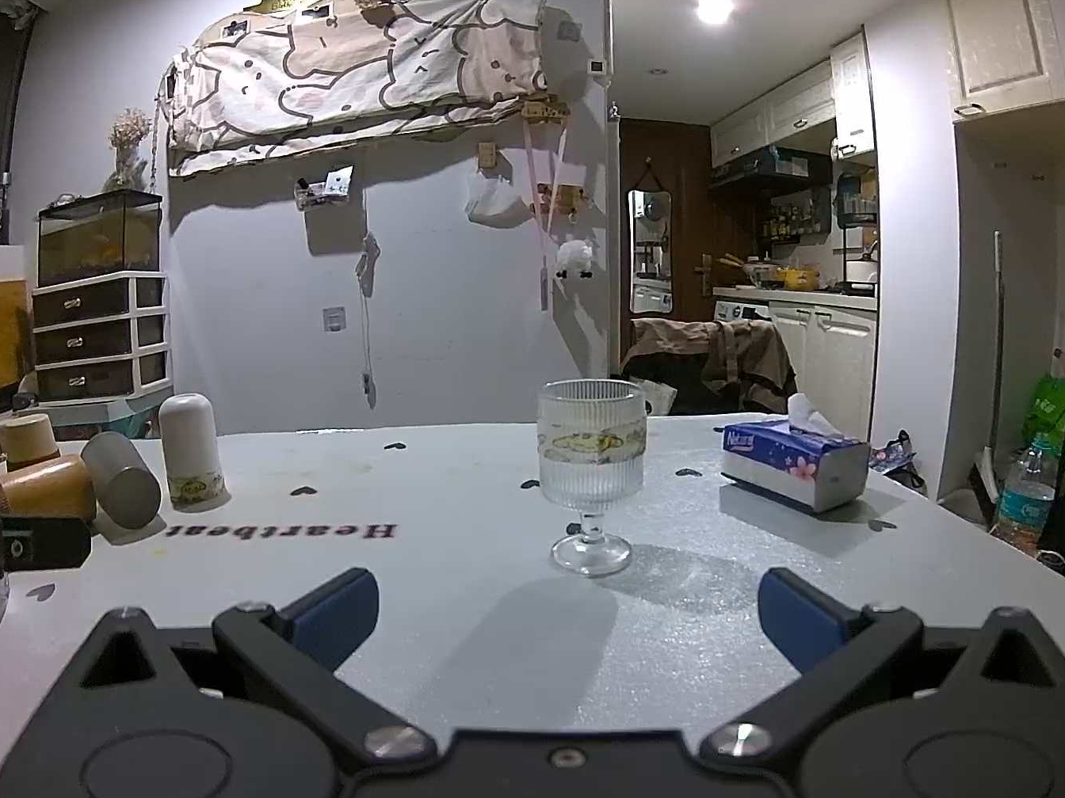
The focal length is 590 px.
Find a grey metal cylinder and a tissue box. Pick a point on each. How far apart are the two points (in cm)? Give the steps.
Grey metal cylinder: pixel (126, 486), depth ≈ 42.2 cm
Tissue box: pixel (822, 472), depth ≈ 47.0 cm
Difference in the image plane ≈ 61.9 cm
Depth difference = 47.0 - 42.2 = 4.8 cm
Straight-line distance = √(difference in the image plane² + depth difference²) = √(61.9² + 4.8²) = 62.1 cm
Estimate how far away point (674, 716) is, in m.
0.26
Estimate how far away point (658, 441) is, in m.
0.74
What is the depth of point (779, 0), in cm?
160.5
